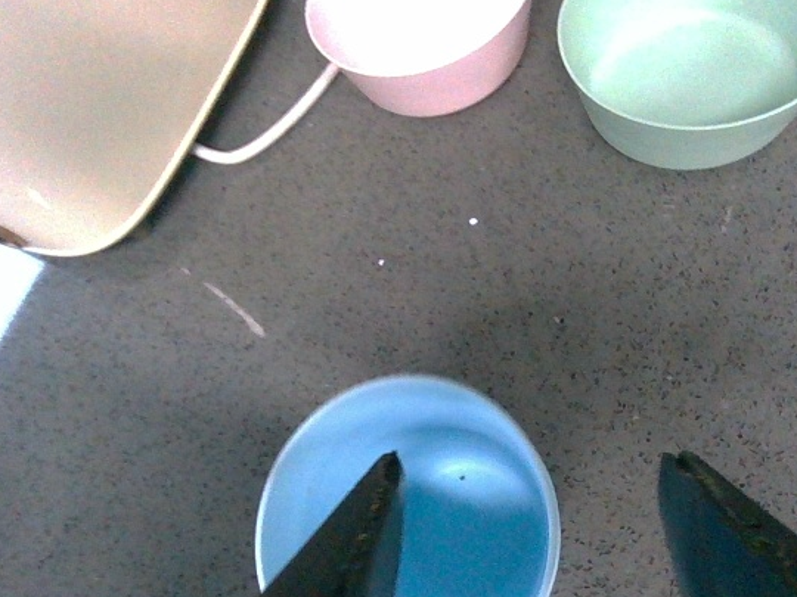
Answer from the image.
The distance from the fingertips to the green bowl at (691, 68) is 25.1 cm.
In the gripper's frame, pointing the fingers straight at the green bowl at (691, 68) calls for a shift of 9.9 cm to the right and 4.0 cm up.
